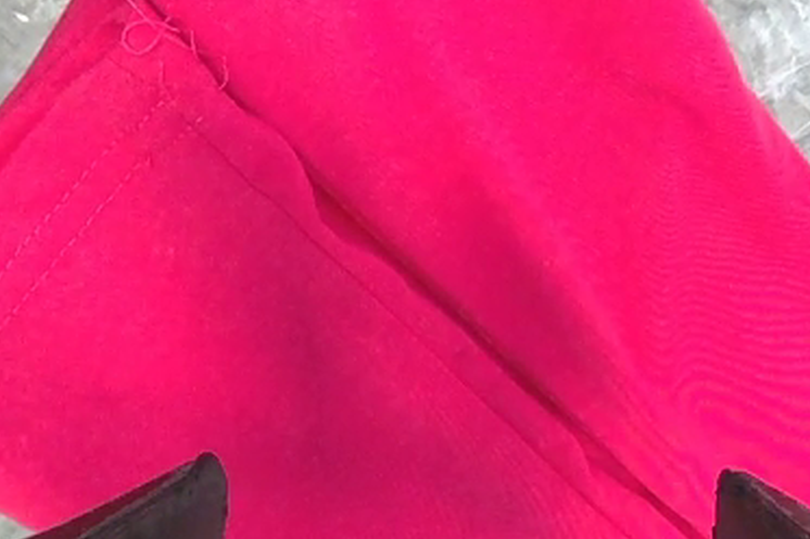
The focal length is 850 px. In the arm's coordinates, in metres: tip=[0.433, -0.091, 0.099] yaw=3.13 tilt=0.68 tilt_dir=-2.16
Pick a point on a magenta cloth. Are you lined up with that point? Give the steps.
Magenta cloth: at (385, 192)
Spot straight below the gripper: (357, 363)
Gap right in the image ≈ 0.007 m
Gap up in the image ≈ 0.043 m
Image right, in the arm's axes = (cos(yaw), sin(yaw)) = (cos(3.13), sin(3.13)) = (-1.000, 0.012)
Image up, in the arm's axes = (-sin(yaw), cos(yaw)) = (-0.012, -1.000)
Move = gap right × image right + gap up × image up = 0.007 × (-1.000, 0.012) + 0.043 × (-0.012, -1.000) = (-0.008, -0.043) m
Goal = tip + move = (0.433, -0.091) + (-0.008, -0.043) = (0.425, -0.134) m
Distance to move = √((-0.008)² + (-0.043)²) = 0.044 m
Lined up (within 0.02 m)? 0.044 ≥ 0.02, so no
